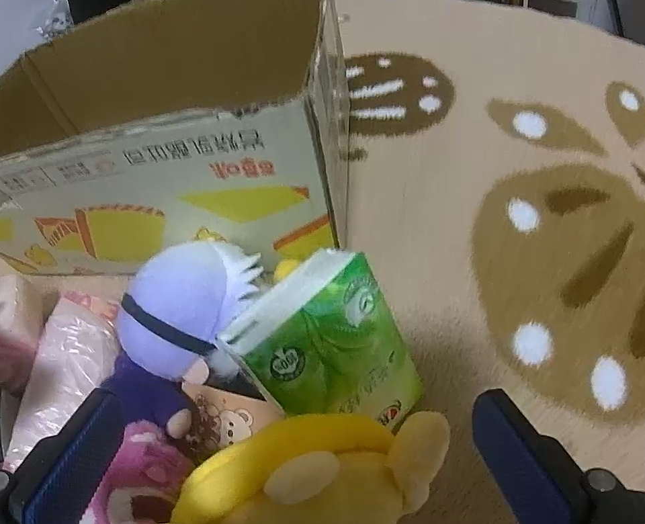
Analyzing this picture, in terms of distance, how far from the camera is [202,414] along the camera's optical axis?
0.171 meters

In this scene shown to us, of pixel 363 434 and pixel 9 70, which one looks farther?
pixel 9 70

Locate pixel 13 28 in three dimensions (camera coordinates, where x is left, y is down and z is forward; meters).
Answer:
(0.868, -0.684, 0.798)

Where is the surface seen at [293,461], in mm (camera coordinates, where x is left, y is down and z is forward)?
(8, 55, 105)

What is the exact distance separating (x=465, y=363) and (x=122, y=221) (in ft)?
0.585

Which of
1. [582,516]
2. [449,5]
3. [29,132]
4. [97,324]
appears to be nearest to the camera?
[582,516]

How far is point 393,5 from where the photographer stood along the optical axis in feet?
1.336

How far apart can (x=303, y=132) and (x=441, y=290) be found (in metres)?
0.110

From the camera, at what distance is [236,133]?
13.8 cm

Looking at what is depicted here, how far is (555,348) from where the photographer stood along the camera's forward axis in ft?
0.581

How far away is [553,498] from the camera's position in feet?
0.202

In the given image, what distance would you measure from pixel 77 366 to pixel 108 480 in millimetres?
87

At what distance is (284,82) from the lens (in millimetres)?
273

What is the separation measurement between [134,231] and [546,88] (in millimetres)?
317

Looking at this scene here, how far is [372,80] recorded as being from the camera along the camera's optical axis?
30.5 cm

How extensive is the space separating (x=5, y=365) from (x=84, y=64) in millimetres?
222

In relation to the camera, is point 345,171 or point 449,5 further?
point 449,5

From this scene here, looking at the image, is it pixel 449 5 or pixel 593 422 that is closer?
pixel 593 422

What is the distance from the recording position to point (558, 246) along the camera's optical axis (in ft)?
0.669

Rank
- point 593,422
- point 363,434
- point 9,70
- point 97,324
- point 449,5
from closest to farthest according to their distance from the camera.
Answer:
point 363,434, point 593,422, point 97,324, point 9,70, point 449,5

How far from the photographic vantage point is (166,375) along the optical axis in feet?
0.543

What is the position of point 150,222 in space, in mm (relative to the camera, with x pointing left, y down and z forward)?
(82, -19, 187)

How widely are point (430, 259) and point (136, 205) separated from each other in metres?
0.148
